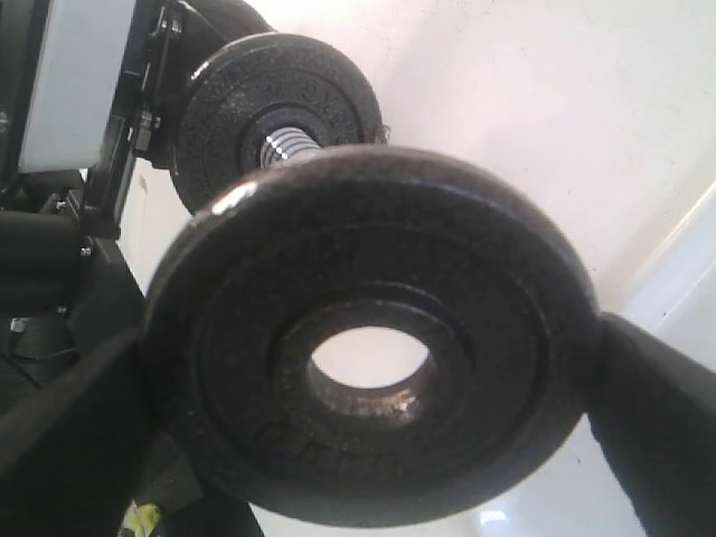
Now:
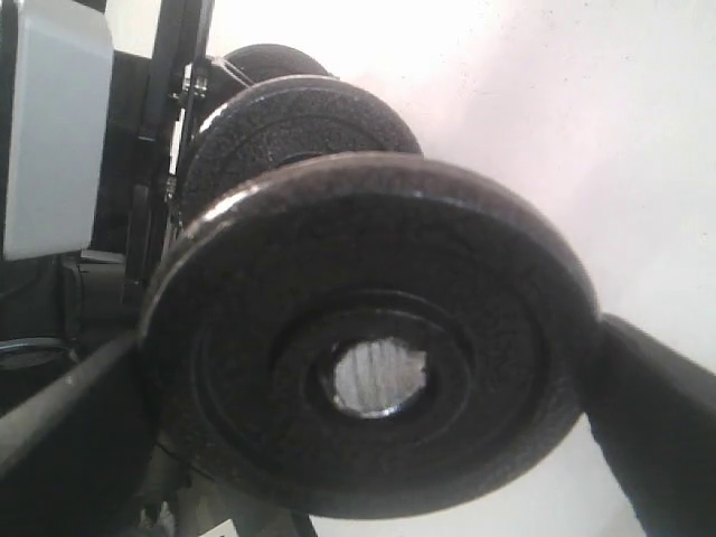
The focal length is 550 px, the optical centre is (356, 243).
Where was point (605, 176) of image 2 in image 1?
[505, 154]
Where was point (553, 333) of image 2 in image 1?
moved
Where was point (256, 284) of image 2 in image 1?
moved
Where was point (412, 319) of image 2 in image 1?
moved
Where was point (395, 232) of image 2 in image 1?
moved
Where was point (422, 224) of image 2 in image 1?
moved
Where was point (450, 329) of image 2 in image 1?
moved
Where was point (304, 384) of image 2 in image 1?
moved
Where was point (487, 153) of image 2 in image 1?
[409, 128]
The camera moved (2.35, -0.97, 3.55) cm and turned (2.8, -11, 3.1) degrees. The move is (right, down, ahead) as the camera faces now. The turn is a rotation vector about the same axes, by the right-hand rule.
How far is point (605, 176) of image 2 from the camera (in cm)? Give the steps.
Match in image 1: (505, 154)
Lens distortion: small
Corrected for the turn = (505, 154) rotated by (-2.8, 11, -3.1) degrees = (620, 164)
Disparity in x = 620 − 605 = 15 px
Pixels from centre = 620 − 356 = 264 px
Depth = (focal length × move right − pixels from centre × move ahead) / disparity = (550 × 2.35 − 264 × 3.55) / 15 = (1292.5 − 937.2) / 15 = 355.3 / 15 = 23.7 cm
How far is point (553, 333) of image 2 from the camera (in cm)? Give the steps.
Match in image 1: it moved, so can't triangulate
Estimated depth ≈ 9.5 cm
